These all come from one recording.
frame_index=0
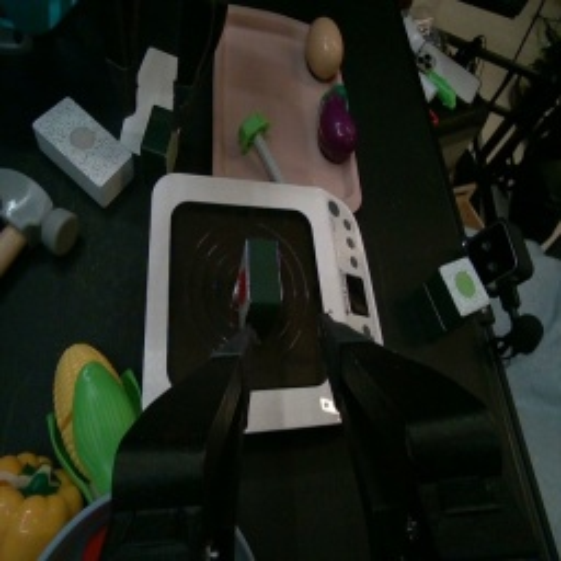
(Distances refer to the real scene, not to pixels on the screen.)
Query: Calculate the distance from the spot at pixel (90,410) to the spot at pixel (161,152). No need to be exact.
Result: 6 inches
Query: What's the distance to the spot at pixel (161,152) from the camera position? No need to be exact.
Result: 11 inches
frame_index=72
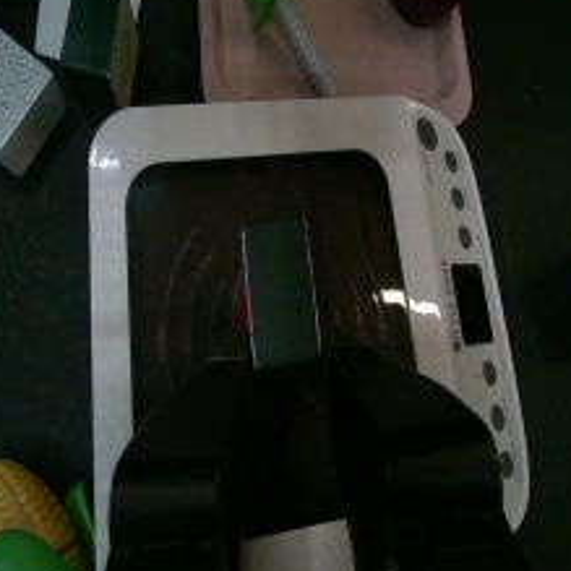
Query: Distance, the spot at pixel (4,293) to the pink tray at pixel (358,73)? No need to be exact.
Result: 8 inches
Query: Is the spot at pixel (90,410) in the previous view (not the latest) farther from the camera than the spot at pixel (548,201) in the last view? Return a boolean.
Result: false
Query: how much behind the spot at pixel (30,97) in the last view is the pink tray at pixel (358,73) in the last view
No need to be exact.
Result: 2 inches
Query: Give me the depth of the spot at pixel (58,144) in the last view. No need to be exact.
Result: 8 inches
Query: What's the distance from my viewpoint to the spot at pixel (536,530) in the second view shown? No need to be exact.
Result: 8 inches
